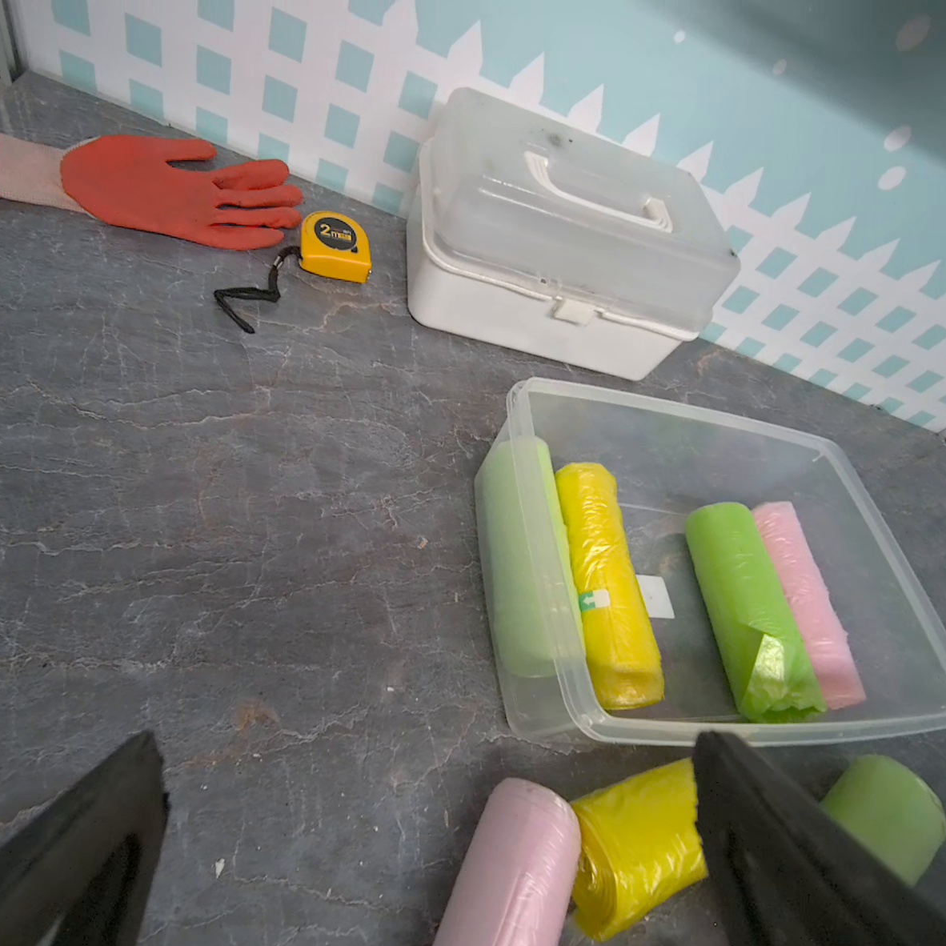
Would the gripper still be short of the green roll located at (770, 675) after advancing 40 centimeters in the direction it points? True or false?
false
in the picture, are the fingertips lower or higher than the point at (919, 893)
higher
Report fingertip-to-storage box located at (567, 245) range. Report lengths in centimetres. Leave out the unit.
39.0
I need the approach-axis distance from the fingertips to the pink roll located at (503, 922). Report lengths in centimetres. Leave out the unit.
5.8
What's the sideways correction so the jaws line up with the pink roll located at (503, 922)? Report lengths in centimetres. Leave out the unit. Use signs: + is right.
3.4
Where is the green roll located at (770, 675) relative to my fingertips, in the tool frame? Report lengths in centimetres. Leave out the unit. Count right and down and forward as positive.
22.3, 18.0, 18.9
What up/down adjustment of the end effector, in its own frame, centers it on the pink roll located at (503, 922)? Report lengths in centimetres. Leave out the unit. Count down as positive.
17.4
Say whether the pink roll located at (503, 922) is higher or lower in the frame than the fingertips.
lower
